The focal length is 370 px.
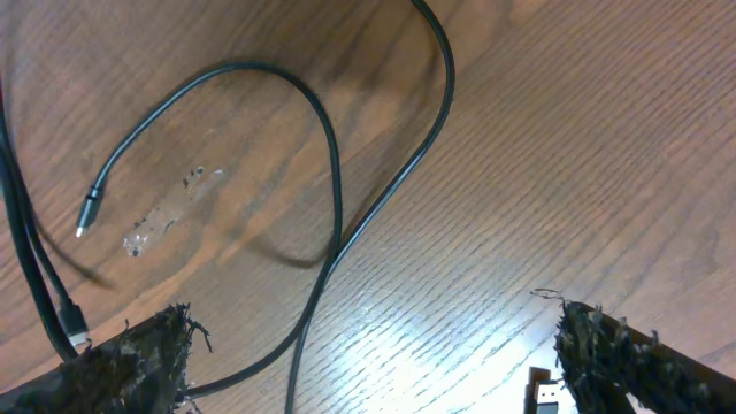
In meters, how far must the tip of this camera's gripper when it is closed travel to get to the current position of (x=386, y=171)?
0.135

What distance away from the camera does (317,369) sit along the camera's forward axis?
233mm

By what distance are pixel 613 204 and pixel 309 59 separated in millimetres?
192

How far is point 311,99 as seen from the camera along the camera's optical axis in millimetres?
215

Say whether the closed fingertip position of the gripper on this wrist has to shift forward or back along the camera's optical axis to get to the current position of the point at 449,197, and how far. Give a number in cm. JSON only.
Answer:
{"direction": "forward", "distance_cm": 12.2}

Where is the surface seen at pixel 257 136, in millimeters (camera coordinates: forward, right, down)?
(221, -64, -41)

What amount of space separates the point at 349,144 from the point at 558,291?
0.150 meters

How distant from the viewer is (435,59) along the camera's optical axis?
0.687 feet

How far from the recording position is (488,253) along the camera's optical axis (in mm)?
219

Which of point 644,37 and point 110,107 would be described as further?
point 110,107

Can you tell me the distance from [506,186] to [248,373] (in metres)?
0.196

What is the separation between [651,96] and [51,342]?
0.398 metres

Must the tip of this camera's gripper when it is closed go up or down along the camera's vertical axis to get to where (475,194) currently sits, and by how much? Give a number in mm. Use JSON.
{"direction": "up", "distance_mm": 41}

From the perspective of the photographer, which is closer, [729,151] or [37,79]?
[729,151]

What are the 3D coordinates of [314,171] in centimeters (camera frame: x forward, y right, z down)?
(22.1, -3.0, -2.0)

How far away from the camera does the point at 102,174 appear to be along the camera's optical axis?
22.9cm

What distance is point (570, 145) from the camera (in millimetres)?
209

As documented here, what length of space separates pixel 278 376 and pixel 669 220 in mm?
250

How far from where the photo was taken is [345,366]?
9.12 inches

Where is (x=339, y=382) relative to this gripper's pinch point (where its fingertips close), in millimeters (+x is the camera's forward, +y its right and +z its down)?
(138, -15, 76)

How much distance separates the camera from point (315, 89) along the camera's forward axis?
216mm

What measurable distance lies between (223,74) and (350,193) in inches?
4.03

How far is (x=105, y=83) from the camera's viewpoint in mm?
224

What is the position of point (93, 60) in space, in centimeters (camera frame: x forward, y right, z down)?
(22.3, -16.4, -8.8)
